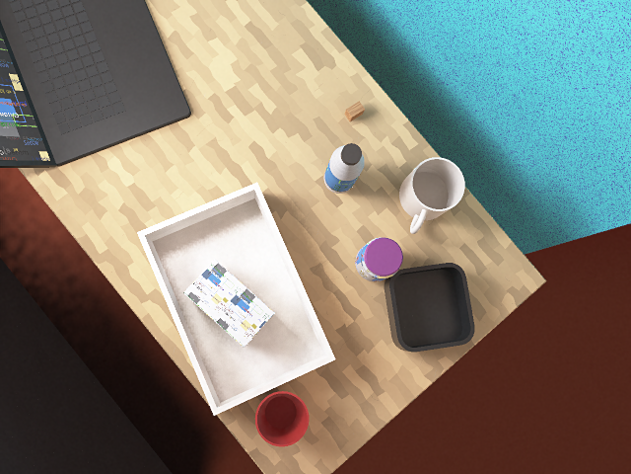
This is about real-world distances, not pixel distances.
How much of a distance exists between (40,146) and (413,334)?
0.68 m

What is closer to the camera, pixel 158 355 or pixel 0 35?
pixel 0 35

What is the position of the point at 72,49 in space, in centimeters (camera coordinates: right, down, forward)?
(-40.8, -31.3, 111.0)

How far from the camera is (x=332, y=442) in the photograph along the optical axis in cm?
106.5

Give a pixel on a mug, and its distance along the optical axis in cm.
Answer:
(431, 190), 113.2 cm

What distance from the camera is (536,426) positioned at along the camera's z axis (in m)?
1.91

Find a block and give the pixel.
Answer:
(354, 111)

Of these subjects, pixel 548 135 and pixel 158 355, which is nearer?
pixel 548 135

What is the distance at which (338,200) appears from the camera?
3.679 ft

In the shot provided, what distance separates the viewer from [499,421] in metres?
1.91

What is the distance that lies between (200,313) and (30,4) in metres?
0.59

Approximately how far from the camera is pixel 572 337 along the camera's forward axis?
1.96 meters

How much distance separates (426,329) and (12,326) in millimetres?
986

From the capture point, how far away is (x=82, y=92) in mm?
1101

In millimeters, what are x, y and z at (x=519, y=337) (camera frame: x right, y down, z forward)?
(599, 294, 1945)

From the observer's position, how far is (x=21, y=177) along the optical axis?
1.90m

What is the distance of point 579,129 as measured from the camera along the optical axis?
1048mm

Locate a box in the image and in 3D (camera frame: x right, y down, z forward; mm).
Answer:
(229, 303), at (-131, 101, 1002)

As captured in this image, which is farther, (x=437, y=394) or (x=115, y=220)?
(x=437, y=394)

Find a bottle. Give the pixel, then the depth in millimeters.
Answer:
[344,168], 991 millimeters

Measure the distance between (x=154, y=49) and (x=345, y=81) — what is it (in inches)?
13.00
